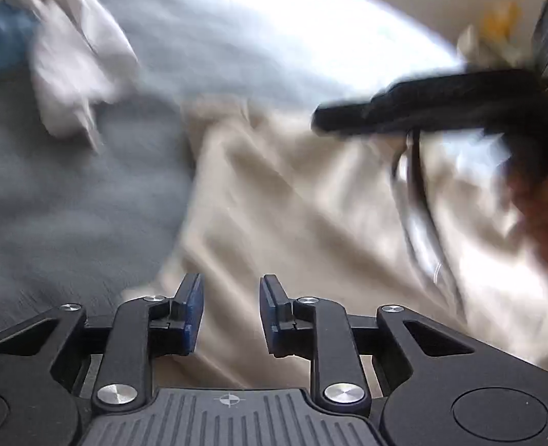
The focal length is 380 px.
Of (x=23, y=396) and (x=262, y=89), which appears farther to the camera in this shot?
(x=262, y=89)

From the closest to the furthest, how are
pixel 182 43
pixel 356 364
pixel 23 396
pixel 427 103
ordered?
pixel 23 396, pixel 356 364, pixel 427 103, pixel 182 43

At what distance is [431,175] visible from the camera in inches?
16.81

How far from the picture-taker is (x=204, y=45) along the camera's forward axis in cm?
43.4

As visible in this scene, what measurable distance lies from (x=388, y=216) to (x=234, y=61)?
0.256 meters

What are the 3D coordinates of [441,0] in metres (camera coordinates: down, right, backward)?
(-1.229, 0.992, -1.789)

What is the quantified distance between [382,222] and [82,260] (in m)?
0.252

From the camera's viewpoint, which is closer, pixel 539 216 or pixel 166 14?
pixel 539 216

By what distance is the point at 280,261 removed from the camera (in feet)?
0.850

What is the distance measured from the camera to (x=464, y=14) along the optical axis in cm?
183.2

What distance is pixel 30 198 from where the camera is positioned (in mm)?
214

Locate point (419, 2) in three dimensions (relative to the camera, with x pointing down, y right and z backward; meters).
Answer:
(-1.207, 0.855, -1.809)

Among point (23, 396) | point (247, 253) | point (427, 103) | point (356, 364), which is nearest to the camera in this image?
point (23, 396)

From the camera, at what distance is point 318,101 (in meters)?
0.452

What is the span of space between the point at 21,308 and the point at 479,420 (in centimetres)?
20.8

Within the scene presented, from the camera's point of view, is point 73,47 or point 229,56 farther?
point 229,56

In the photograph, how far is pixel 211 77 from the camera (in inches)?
15.45

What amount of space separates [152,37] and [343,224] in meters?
0.310

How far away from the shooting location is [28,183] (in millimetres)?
221

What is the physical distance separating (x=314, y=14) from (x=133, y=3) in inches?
16.42

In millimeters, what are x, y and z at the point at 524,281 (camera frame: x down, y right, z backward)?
(74, 300, -388)

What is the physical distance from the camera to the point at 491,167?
23.74 inches

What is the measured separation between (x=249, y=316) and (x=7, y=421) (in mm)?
159
